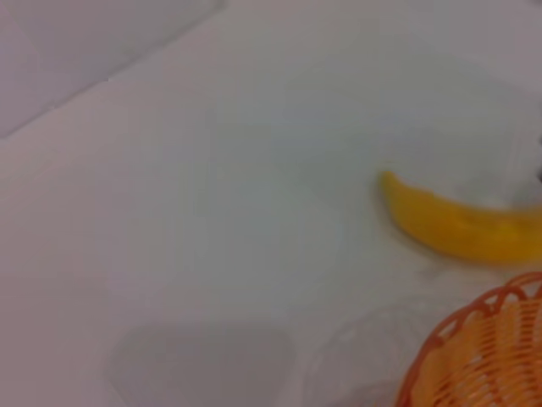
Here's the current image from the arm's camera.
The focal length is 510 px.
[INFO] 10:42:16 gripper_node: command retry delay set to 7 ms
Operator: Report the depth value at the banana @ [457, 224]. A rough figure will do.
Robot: About 38 cm
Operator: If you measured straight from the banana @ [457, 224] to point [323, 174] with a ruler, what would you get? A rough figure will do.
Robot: About 12 cm
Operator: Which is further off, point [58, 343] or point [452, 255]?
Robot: Point [452, 255]
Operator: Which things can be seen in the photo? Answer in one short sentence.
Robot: A yellow banana and part of an orange woven basket are on a pale surface.
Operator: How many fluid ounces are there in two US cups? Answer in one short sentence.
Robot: There are 16 US fluid ounces in two US cups.
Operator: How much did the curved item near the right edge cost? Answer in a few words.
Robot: Can't tell from the photo.
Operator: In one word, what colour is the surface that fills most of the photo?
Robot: White
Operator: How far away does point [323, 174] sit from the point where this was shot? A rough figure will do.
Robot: About 44 cm
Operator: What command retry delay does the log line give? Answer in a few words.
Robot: 7 ms
